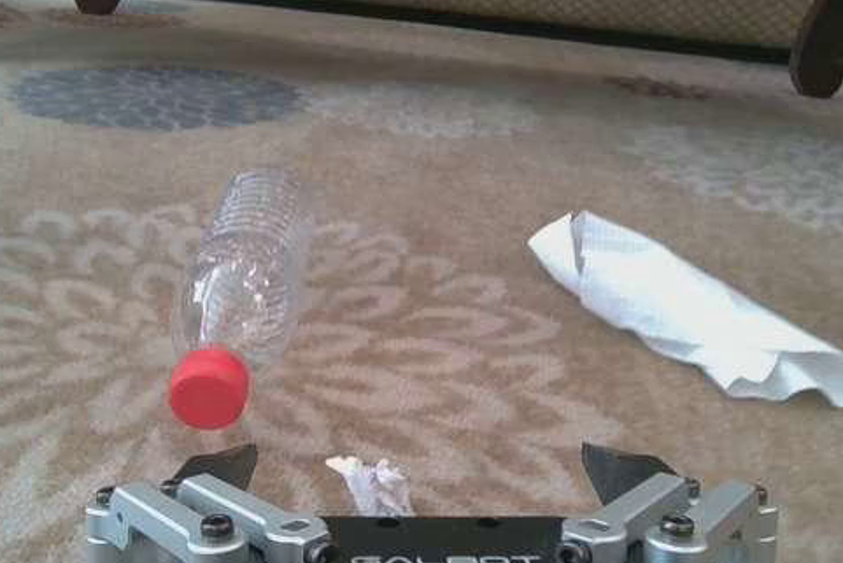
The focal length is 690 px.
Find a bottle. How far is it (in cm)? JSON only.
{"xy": [239, 299], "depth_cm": 32.3}
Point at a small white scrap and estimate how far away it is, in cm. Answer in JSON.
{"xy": [379, 486], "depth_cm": 27.6}
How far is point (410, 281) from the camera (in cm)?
46.3
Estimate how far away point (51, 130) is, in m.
0.703
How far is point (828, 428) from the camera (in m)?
0.352
